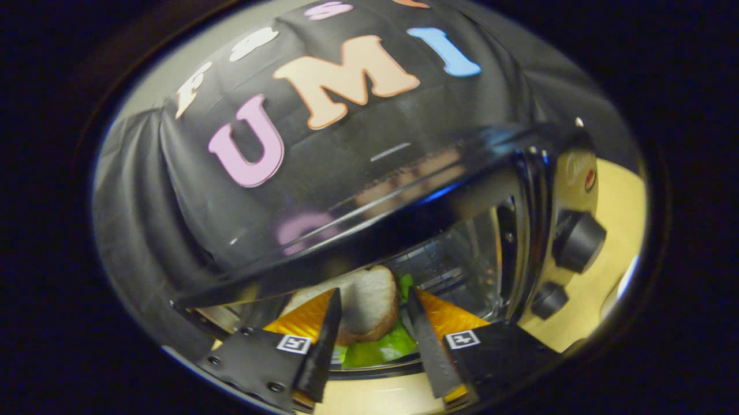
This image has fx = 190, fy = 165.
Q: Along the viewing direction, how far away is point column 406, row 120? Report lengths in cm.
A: It's 46.9 centimeters away.
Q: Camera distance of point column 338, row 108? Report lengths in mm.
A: That's 444 millimeters.
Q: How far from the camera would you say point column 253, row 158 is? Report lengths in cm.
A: Estimated at 49.2 centimeters.
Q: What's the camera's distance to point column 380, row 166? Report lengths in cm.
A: 52.7 centimeters.
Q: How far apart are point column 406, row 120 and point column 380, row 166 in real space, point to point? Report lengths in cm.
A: Around 17.6 centimeters, point to point.
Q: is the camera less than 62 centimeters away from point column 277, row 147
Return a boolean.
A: true
